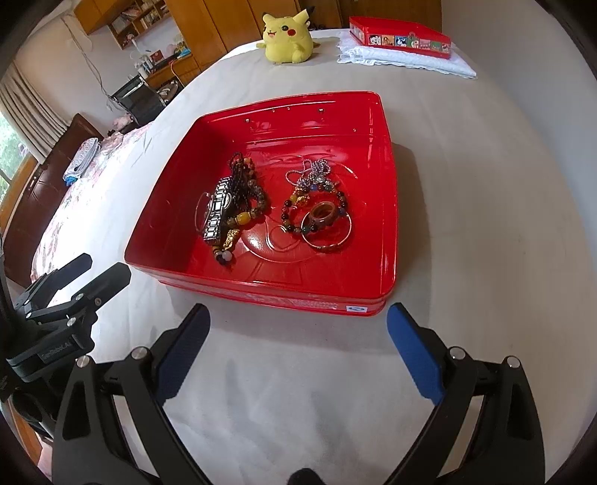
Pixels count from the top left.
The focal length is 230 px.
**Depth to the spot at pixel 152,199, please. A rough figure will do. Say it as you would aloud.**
Nine inches.

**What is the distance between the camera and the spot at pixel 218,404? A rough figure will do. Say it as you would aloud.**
Seven inches.

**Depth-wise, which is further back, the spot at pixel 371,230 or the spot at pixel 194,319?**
The spot at pixel 371,230.

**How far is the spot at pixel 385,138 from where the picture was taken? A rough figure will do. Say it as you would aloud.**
Seven inches.

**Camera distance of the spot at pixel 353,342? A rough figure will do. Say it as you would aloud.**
Seven inches.

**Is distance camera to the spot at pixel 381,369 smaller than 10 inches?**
Yep.

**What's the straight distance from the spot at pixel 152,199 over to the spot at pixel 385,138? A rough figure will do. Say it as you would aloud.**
Ten inches.

